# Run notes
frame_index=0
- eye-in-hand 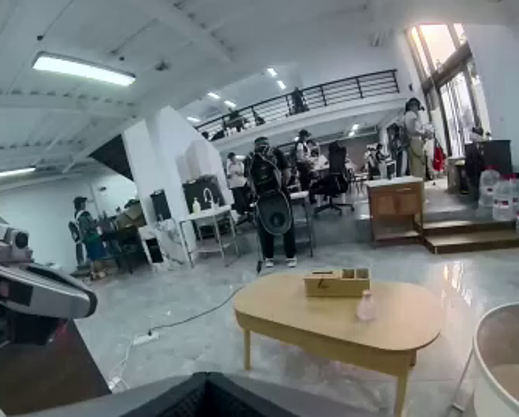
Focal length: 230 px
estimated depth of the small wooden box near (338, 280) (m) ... 1.12
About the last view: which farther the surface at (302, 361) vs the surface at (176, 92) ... surface at (176, 92)
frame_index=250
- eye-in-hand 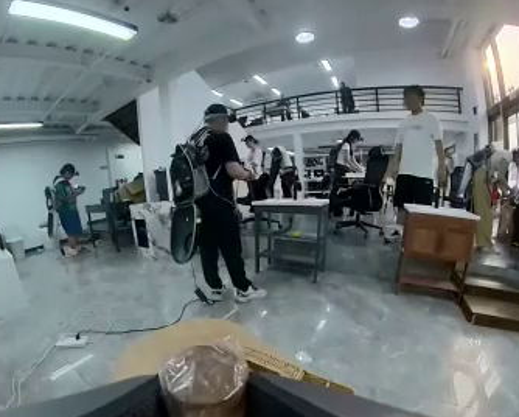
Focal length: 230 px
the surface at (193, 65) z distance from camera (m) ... 3.22
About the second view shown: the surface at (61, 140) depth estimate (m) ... 4.70
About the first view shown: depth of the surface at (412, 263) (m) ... 2.37
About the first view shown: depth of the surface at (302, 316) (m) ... 1.01
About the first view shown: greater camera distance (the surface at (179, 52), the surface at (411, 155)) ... surface at (411, 155)
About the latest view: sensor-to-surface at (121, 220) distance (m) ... 4.08
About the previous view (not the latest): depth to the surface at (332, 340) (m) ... 0.85
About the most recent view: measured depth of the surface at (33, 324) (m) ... 1.31
